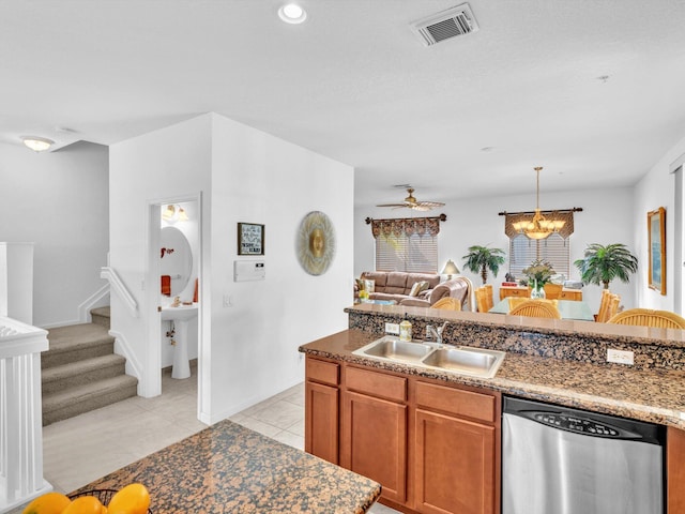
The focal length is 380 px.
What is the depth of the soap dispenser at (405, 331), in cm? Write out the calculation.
Edge pixels: (406, 320), (405, 340)
Physical size ≈ 13.5 cm
Size in the image = √((406 - 405)² + (340 - 320)²) = 20 px
Distance from the camera = focal length × physical size / size in the image = 380 × 13.5 / 20 = 256.5 cm
